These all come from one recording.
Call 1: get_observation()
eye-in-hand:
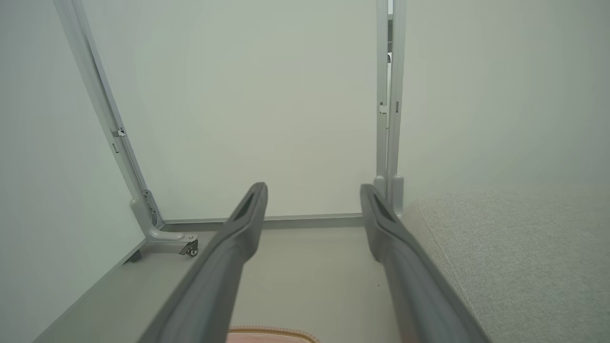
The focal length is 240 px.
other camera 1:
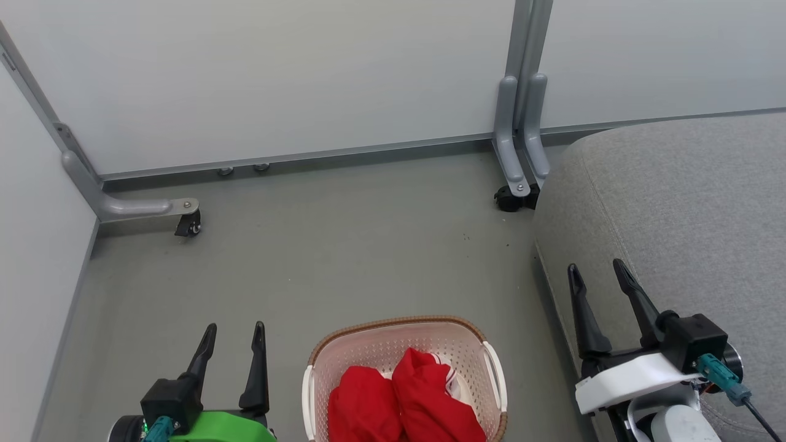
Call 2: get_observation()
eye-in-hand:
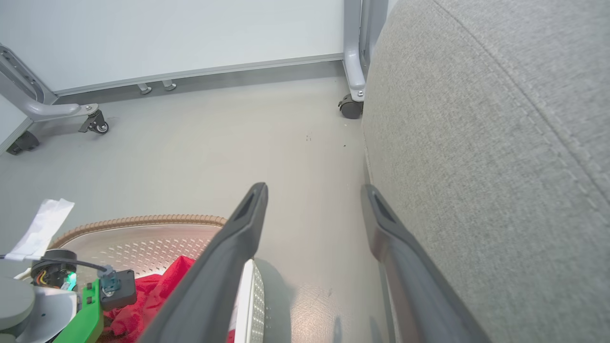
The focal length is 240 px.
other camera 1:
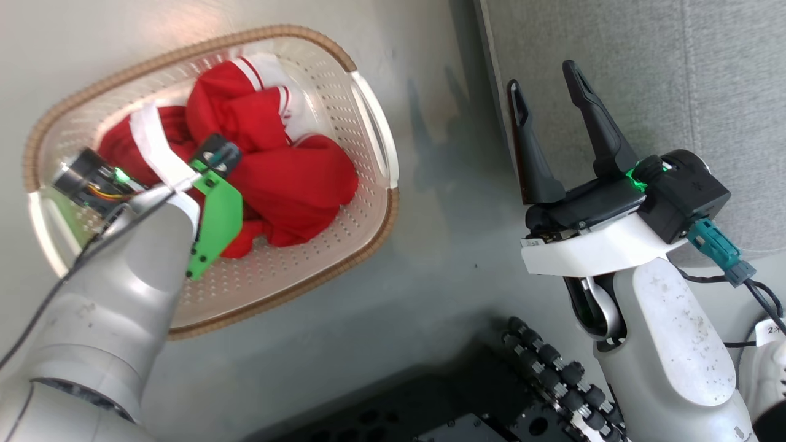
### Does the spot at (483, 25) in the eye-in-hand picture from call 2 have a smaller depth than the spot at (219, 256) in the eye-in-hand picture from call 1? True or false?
false

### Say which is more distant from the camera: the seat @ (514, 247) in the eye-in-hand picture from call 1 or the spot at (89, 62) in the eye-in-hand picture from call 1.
the spot at (89, 62) in the eye-in-hand picture from call 1

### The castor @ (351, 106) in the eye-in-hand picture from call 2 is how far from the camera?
0.576 m

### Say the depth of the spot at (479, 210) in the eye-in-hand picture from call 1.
0.410 m

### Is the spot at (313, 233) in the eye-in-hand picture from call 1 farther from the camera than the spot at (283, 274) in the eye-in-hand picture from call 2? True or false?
true

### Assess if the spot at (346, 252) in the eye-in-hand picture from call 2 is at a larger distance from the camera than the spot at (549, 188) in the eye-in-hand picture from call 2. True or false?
true

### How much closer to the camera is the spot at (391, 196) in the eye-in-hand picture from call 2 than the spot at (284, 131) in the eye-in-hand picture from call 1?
0.614 m

